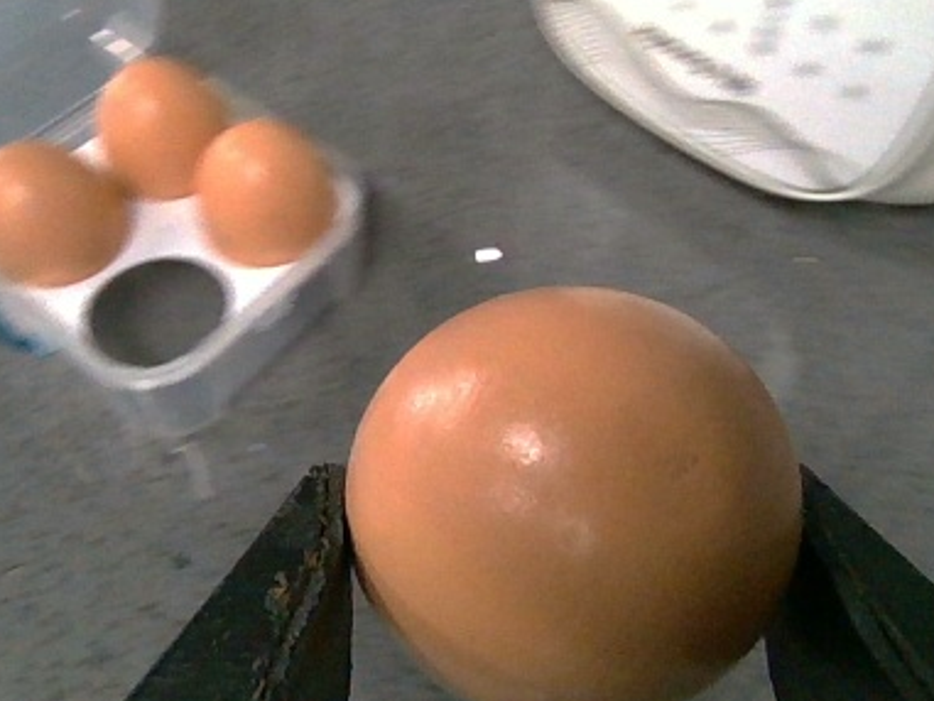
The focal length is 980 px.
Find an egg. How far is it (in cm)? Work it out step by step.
Location: (572, 469)
Edge pixels: (416, 346), (733, 663)
Size in pixels = √((733 - 416)² + (663 - 346)²) = 448 px
Actual size ≈ 3.9 cm
Depth = focal length × actual size / size in pixels = 980 × 3.9 / 448 = 8.5 cm
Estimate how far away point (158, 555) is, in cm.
26.9
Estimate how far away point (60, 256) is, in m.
0.282
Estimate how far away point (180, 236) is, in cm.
30.4
